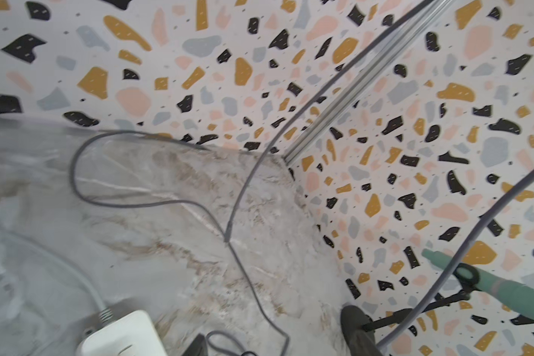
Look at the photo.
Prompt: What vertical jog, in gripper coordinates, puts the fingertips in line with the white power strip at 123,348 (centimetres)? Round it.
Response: Down: 18 centimetres.

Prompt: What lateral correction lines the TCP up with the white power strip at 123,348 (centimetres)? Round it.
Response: Left: 18 centimetres.

